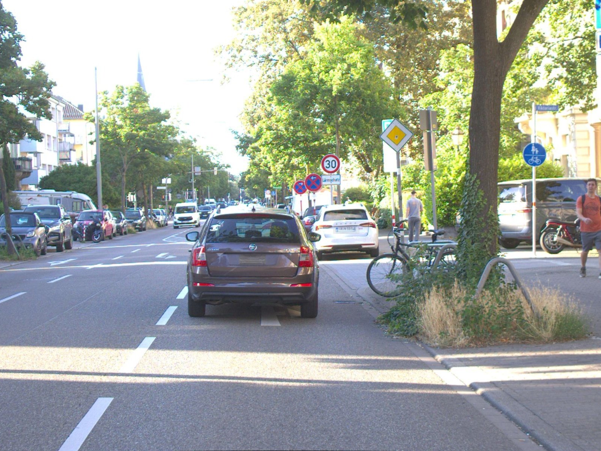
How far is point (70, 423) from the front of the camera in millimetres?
8847

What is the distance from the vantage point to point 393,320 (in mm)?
16748

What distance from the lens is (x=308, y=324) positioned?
16218 mm

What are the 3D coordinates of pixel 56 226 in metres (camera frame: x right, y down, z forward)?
(-9.24, 0.03, 48.60)

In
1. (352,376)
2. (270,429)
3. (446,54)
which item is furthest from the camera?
(446,54)

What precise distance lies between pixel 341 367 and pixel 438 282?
351 centimetres

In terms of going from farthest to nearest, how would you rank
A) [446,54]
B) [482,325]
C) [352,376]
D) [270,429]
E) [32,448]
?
[446,54] > [482,325] > [352,376] > [270,429] > [32,448]

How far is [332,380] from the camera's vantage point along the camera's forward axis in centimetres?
1133

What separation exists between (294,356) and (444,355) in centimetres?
152

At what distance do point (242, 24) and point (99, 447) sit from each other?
58.7m

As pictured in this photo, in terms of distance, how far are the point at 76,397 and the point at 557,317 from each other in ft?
18.7

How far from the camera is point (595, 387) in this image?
34.3 ft

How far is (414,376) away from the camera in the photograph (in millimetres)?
11549

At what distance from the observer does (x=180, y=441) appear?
8.23 m

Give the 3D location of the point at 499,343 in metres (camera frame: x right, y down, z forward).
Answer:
(2.07, 1.22, 13.45)

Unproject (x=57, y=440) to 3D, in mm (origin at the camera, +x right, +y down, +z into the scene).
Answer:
(-1552, 1363, 8208)

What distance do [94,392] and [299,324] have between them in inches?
241

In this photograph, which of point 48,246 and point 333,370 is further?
point 48,246

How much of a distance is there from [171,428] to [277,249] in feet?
23.9

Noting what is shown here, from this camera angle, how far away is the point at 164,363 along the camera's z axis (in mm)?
12185

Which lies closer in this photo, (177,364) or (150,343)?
(177,364)

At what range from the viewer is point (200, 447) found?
804 cm
